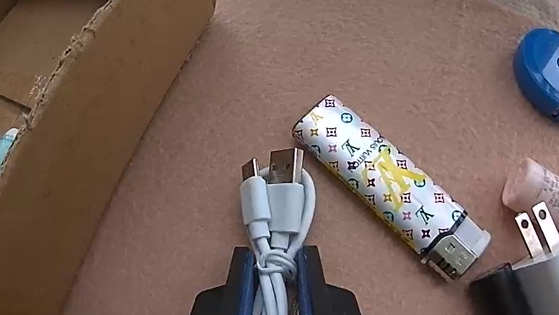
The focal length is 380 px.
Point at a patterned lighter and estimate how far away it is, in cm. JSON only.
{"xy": [386, 185], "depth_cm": 12.5}
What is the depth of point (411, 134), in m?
0.14
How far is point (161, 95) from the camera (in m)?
0.15
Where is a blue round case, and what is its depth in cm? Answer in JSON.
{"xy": [558, 84], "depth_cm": 13.3}
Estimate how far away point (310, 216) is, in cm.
12.1
